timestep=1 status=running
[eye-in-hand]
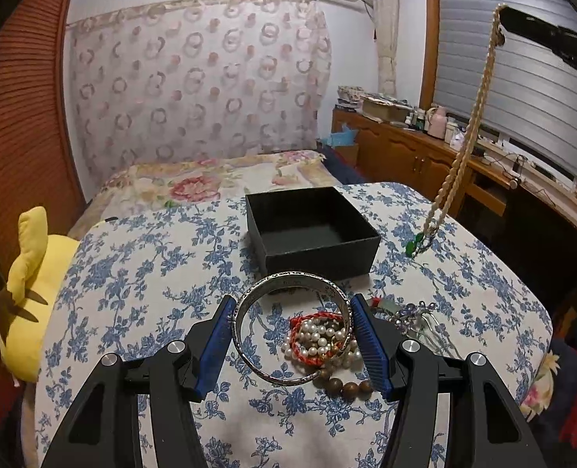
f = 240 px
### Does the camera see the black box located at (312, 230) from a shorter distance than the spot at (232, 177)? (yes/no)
yes

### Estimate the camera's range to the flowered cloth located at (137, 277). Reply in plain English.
It's roughly 25.8cm from the lens.

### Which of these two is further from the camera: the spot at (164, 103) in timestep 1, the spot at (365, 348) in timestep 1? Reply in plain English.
Probably the spot at (164, 103) in timestep 1.

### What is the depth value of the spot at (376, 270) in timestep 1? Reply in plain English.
Around 28.8cm.

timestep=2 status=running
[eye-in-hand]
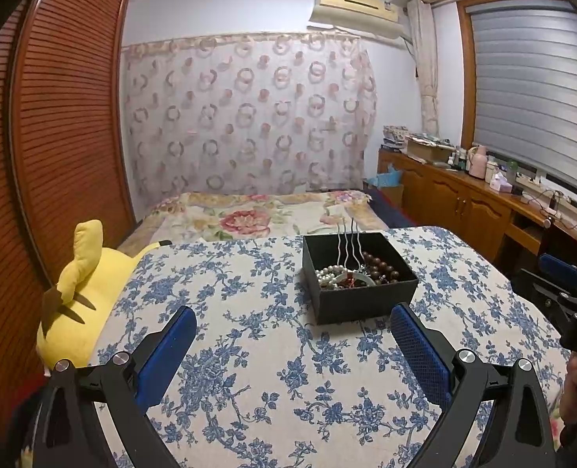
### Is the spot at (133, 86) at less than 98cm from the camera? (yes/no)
no

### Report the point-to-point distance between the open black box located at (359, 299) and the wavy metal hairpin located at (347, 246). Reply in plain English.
Straight line: 11.9cm.

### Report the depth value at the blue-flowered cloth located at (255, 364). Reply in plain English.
It's about 22.8cm away.

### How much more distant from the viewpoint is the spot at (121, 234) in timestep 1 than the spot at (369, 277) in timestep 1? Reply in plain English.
I'd say 4.8cm.

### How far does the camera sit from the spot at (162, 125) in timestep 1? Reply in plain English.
I'd estimate 167.4cm.

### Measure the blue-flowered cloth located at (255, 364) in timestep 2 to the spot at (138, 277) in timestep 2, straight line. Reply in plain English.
Close to 25.8cm.

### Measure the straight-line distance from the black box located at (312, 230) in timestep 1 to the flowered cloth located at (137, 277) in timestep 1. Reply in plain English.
Looks like 24.9cm.

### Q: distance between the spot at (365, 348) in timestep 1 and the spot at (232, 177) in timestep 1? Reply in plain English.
It's about 120.3cm.

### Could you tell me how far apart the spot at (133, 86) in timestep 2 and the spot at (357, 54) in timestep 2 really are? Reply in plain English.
approx 206.1cm

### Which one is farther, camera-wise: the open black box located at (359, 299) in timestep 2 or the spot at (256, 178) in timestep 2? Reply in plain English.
It's the spot at (256, 178) in timestep 2.

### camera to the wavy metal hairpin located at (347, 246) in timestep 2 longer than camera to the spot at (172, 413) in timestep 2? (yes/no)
yes

